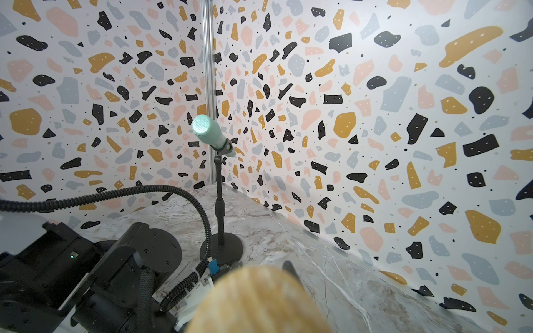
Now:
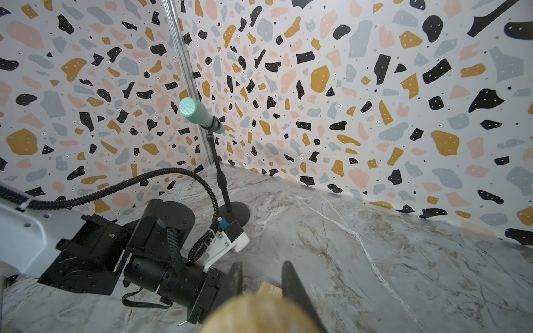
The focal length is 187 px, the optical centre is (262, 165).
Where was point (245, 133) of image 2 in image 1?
[255, 160]
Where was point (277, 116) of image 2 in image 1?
[292, 151]
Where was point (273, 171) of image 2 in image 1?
[276, 207]
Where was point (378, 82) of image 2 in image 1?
[410, 142]
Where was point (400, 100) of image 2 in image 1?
[433, 166]
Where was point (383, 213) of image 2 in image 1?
[396, 290]
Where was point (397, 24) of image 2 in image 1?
[440, 88]
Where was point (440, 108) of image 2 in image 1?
[480, 186]
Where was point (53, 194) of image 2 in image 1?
[40, 180]
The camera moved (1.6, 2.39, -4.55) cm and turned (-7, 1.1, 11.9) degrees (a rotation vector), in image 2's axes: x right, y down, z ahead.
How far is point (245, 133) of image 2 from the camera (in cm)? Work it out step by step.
Match in image 1: (255, 160)
Lens distortion: small
Without the rotation = (255, 160) rotated by (7, -1.1, -11.9) degrees = (248, 139)
Shift in y = 139 - 133 = 6 px, too small to triangulate
Depth ~ 78.5 cm
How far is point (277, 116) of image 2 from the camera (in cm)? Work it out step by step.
Match in image 1: (292, 151)
Lens distortion: small
Without the rotation = (292, 151) rotated by (7, -1.1, -11.9) degrees = (283, 122)
Shift in x = 283 - 277 = 6 px, too small to triangulate
Depth ~ 66.0 cm
